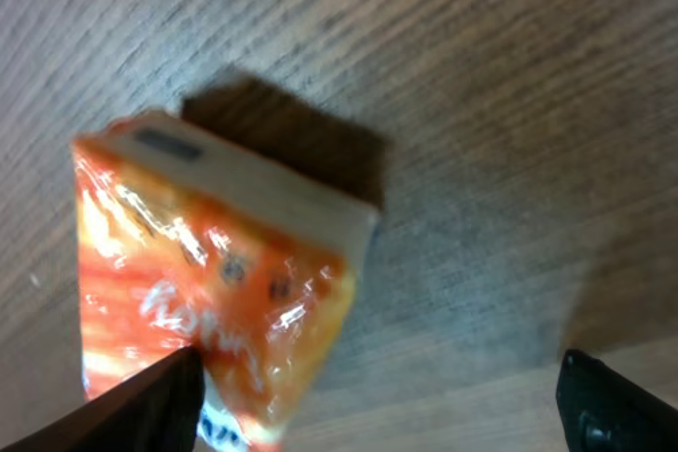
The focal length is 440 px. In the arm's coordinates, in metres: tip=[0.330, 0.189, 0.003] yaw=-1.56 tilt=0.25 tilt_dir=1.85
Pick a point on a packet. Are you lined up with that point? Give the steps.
Packet: pixel (225, 242)
Where the gripper would land: (394, 322)
Gap right in the picture ≈ -0.023 m
Gap up in the picture ≈ 0.036 m
Picture right, in the arm's axes = (cos(yaw), sin(yaw)) = (cos(-1.56), sin(-1.56)) = (0.011, -1.000)
Picture up, in the arm's axes = (-sin(yaw), cos(yaw)) = (1.000, 0.011)
Move = gap right × picture right + gap up × picture up = -0.023 × (0.011, -1.000) + 0.036 × (1.000, 0.011) = (0.036, 0.023) m
Target = tip + move = (0.330, 0.189) + (0.036, 0.023) = (0.366, 0.212) m
Distance to move = √(0.036² + 0.023²) = 0.043 m
Lined up (within 0.02 m)? 0.043 ≥ 0.02, so no
